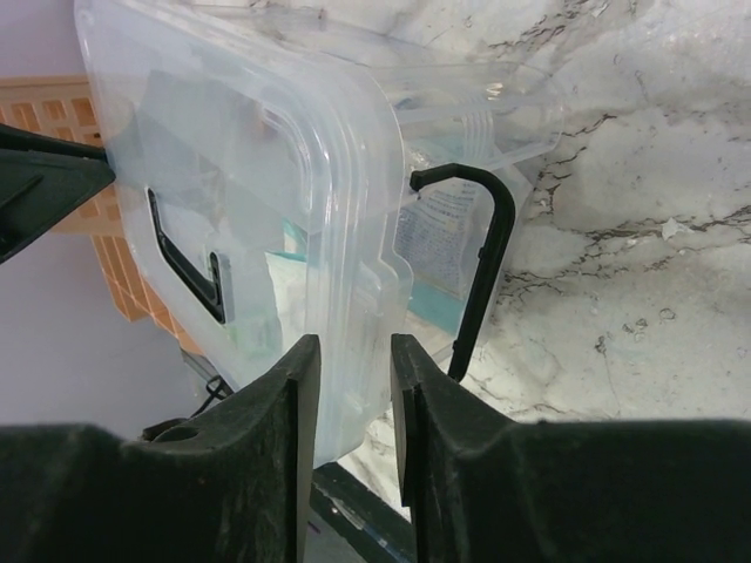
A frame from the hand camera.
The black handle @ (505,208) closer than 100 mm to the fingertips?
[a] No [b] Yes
b
